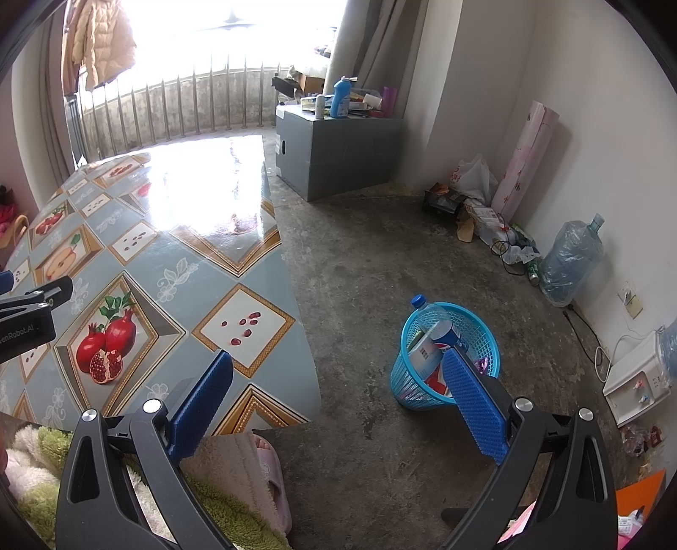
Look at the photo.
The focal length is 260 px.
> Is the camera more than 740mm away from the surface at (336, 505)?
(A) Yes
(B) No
(B) No
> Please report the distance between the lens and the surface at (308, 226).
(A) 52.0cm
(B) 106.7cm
(B) 106.7cm
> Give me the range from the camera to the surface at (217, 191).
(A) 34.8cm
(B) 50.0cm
(A) 34.8cm
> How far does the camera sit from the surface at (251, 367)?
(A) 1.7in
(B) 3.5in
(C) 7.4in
(C) 7.4in
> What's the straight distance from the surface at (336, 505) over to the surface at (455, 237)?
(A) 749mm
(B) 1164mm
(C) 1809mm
(B) 1164mm
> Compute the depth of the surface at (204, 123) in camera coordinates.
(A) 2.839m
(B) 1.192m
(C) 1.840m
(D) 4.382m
(C) 1.840m
